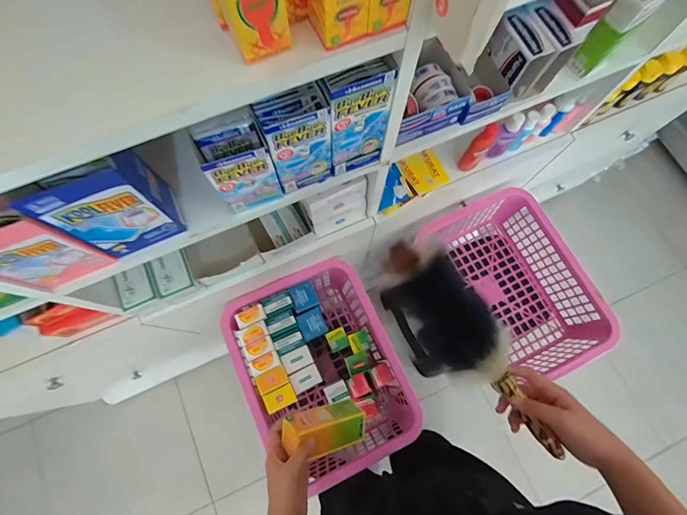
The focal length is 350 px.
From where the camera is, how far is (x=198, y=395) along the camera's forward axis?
1284 millimetres

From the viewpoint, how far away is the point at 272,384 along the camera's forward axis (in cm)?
71.7

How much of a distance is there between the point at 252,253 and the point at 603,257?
1758 mm

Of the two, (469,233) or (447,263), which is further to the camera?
(469,233)

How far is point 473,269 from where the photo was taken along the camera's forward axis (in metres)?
0.934

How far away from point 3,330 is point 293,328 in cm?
48.5

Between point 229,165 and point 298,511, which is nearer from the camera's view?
point 229,165

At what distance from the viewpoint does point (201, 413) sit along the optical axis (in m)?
1.266

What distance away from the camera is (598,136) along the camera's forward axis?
132.5 centimetres

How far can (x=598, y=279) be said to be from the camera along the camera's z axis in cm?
176.4

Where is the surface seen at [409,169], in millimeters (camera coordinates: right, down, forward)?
(138, -185, 744)

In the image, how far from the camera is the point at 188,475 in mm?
1183

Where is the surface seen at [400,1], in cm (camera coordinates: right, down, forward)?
(4.6, -20.7, 28.6)

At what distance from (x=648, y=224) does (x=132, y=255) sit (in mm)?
1818

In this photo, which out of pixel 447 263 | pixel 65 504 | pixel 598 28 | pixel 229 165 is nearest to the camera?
pixel 229 165

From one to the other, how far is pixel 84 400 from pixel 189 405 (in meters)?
0.316

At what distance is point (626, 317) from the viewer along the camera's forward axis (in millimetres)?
1739

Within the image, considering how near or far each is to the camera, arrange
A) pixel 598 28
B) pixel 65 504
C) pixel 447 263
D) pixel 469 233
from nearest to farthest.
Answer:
pixel 447 263, pixel 598 28, pixel 469 233, pixel 65 504

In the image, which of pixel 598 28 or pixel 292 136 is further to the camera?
pixel 598 28

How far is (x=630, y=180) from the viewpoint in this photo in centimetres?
144.3

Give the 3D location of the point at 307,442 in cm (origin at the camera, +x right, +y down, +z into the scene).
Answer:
(-4.9, 24.7, 47.2)

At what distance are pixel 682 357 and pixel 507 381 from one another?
1.737 meters

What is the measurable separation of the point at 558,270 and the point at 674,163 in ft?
3.740
